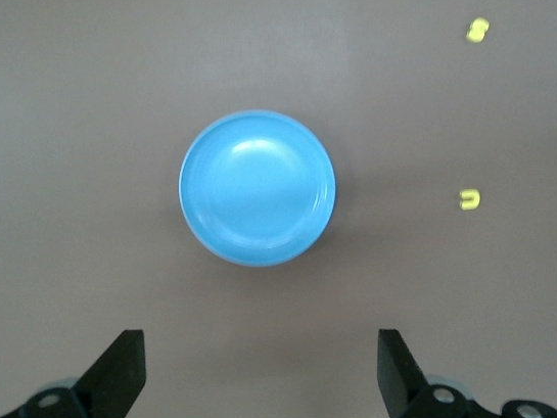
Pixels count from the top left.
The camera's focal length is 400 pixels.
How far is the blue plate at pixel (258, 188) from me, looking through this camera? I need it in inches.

Maybe 20.6 inches.

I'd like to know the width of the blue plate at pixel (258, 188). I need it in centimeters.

I'd say 19.6 centimeters.

